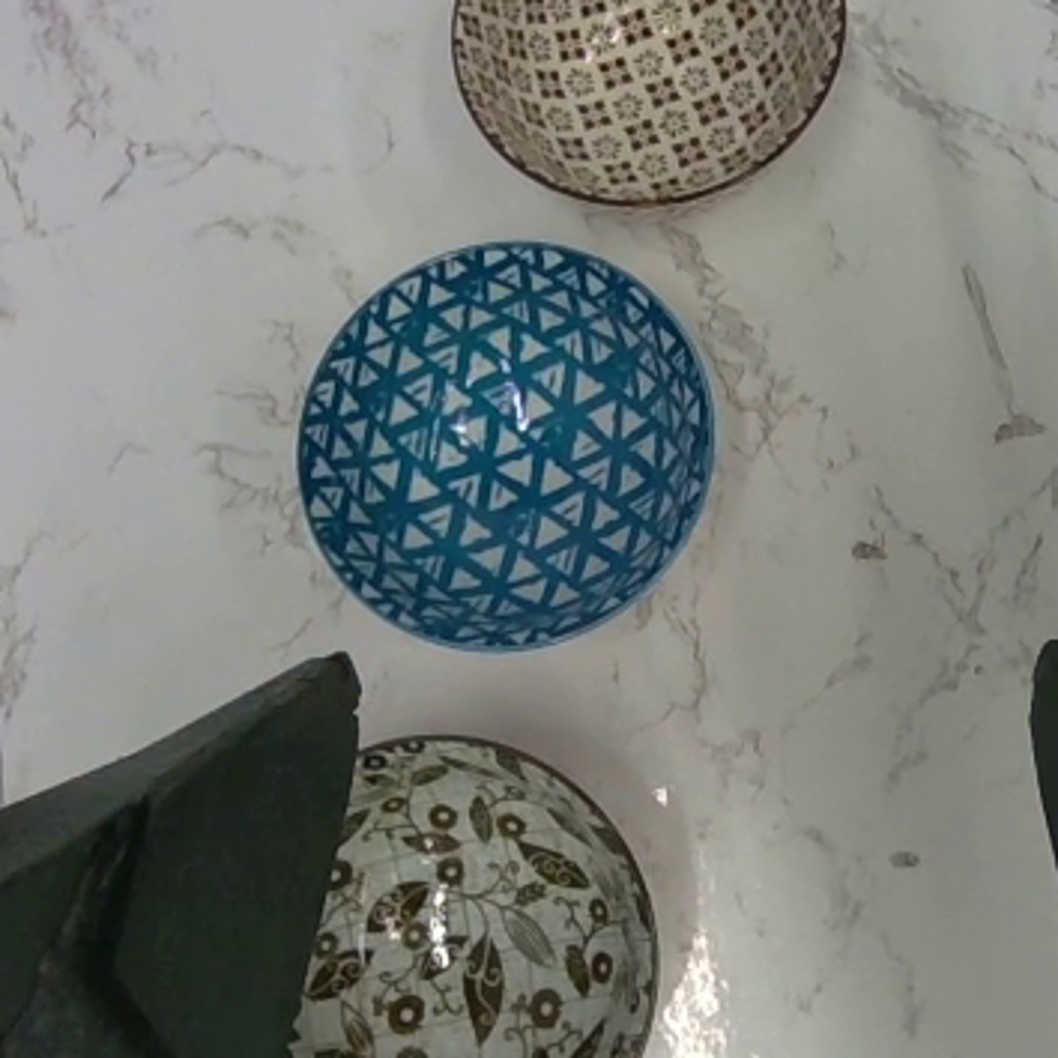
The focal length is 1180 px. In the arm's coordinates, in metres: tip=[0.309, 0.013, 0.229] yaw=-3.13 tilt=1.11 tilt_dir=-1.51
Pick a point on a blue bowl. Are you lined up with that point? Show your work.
Blue bowl: at (503, 452)
Going straight down, the gripper lands at: (777, 750)
Gap right in the picture: about -0.085 m
Gap up in the picture: about 0.094 m
Picture right, in the arm's axes = (cos(yaw), sin(yaw)) = (cos(-3.13), sin(-3.13)) = (-1.000, -0.012)
Picture up, in the arm's axes = (-sin(yaw), cos(yaw)) = (0.012, -1.000)
Move = gap right * picture right + gap up * picture up = -0.085 * (-1.000, -0.012) + 0.094 * (0.012, -1.000) = (0.086, -0.093) m
Goal = tip + move = (0.309, 0.013) + (0.086, -0.093) = (0.395, -0.080) m
Distance to move = sqrt(0.086^2 + (-0.093)^2) = 0.127 m
Lined up (within 0.02 m)? 0.127 >= 0.02, so no
